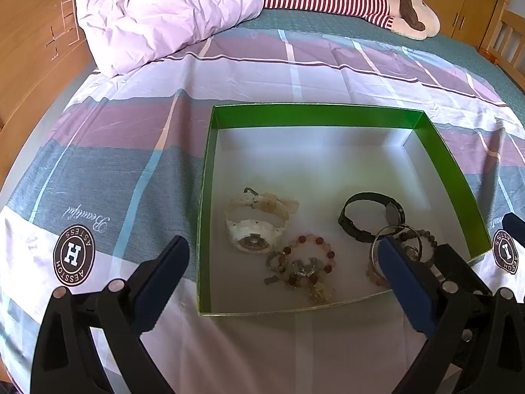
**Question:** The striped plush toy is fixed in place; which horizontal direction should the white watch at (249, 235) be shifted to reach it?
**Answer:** right

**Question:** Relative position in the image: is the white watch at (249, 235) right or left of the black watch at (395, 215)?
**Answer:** left

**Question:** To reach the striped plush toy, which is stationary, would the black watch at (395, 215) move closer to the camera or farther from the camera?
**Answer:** farther

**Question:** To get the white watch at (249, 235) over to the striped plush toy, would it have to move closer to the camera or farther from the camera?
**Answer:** farther

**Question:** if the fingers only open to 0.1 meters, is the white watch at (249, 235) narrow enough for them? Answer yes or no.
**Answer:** Yes.

